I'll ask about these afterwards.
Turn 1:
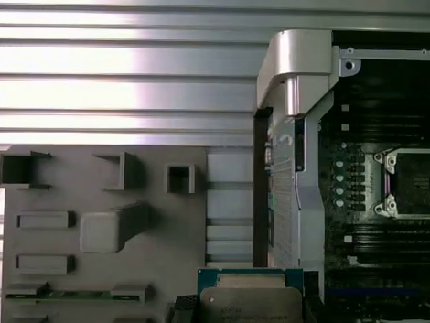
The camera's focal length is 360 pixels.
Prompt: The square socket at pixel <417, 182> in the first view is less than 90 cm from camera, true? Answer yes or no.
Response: yes

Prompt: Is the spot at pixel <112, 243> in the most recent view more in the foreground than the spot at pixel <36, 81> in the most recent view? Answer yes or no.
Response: yes

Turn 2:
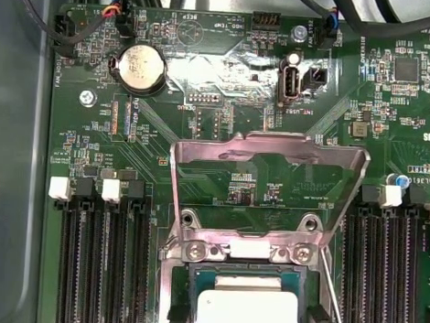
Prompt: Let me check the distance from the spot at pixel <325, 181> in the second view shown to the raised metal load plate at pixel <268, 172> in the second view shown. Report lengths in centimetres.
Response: ~2.7 cm

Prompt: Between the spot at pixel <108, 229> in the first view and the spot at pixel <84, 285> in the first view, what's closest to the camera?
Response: It's the spot at pixel <108, 229> in the first view.

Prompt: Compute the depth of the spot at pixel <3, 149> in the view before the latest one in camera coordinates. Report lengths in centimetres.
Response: 41.3 cm or so.

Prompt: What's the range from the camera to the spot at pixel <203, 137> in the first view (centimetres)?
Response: The spot at pixel <203, 137> in the first view sits about 40.8 cm away.

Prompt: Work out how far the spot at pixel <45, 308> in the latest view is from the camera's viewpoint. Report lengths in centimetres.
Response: Maybe 15.7 cm.

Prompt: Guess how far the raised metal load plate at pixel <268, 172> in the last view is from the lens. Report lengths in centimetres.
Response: Approximately 16.4 cm.

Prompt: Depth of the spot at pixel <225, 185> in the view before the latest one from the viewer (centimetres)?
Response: Roughly 40.4 cm from the viewpoint.

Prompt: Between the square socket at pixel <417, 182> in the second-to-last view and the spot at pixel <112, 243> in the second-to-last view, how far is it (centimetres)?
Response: They're about 31.5 cm apart.

